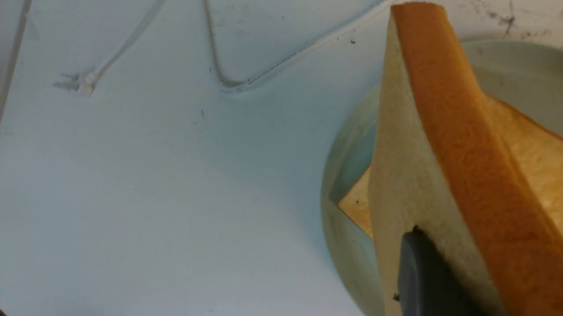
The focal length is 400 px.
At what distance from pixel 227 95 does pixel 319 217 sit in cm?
16.0

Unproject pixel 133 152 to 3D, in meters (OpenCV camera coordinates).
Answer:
(-0.178, -0.014, 0.455)

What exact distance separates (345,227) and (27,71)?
2.149 feet

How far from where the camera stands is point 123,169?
1.514 ft

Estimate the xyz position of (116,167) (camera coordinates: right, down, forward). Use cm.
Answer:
(-20.4, 0.3, 47.1)

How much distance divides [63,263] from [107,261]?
0.098 meters

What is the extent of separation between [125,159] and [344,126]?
286mm

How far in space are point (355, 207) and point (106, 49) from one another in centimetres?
44.1

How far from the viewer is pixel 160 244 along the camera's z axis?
0.401m

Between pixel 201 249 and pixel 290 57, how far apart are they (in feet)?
0.628

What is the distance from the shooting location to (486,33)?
0.846 ft

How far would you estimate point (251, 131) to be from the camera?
357 millimetres

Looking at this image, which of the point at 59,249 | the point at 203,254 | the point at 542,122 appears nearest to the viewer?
the point at 542,122

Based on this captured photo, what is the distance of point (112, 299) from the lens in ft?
1.414

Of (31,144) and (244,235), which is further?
(31,144)

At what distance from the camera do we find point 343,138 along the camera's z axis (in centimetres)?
29.5

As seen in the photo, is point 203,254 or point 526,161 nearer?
point 526,161

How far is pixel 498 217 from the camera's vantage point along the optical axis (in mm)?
80

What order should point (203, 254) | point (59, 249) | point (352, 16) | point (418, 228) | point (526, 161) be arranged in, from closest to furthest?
point (418, 228) < point (526, 161) < point (352, 16) < point (203, 254) < point (59, 249)

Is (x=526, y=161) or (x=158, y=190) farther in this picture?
(x=158, y=190)

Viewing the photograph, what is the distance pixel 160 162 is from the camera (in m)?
0.425

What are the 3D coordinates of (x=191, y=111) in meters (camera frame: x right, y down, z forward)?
(-0.101, -0.055, 0.410)

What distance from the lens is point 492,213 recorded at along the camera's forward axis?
81 mm
